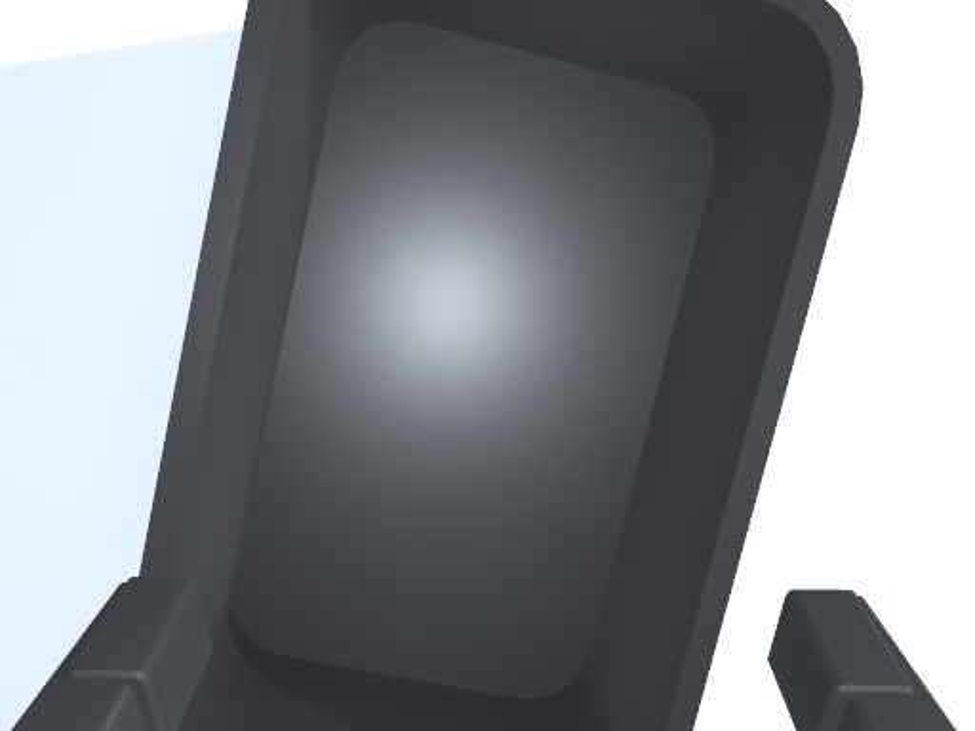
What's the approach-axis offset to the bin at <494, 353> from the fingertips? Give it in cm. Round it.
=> 9
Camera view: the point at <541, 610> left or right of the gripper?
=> right
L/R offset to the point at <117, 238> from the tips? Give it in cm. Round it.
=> left: 9
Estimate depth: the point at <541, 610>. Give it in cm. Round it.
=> 19
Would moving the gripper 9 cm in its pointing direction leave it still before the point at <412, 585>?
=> Nope.
